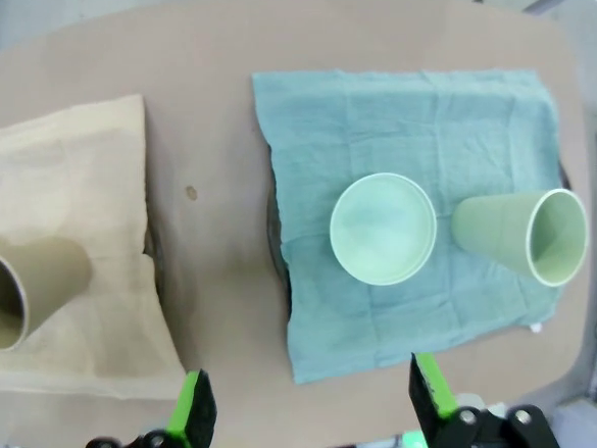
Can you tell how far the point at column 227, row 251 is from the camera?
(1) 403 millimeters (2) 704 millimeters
(1) 403 millimeters
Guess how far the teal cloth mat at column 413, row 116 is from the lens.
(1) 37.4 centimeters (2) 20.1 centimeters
(1) 37.4 centimeters
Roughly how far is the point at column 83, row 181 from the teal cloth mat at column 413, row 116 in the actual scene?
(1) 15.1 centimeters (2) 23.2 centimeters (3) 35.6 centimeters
(3) 35.6 centimeters
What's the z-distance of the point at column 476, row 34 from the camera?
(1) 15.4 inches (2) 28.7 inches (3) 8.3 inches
(1) 15.4 inches
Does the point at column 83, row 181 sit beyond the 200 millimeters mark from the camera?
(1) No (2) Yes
(2) Yes
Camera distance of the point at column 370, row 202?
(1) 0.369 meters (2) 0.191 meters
(1) 0.369 meters
